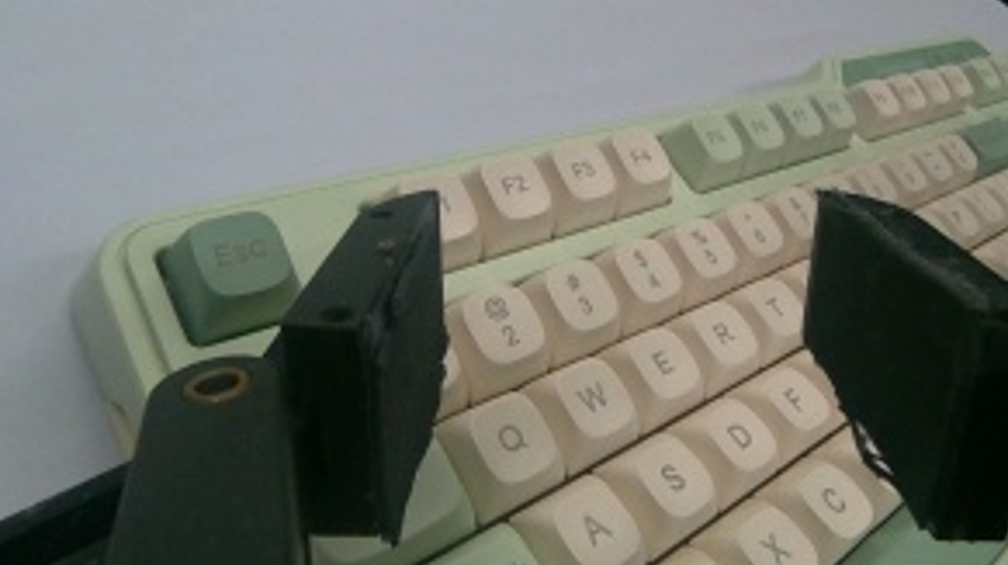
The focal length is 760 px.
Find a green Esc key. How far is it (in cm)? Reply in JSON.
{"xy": [226, 265], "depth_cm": 12.0}
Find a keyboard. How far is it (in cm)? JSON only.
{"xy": [656, 511], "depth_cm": 12.6}
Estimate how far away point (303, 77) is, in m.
0.214
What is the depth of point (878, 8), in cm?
41.5
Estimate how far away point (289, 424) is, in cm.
6.7
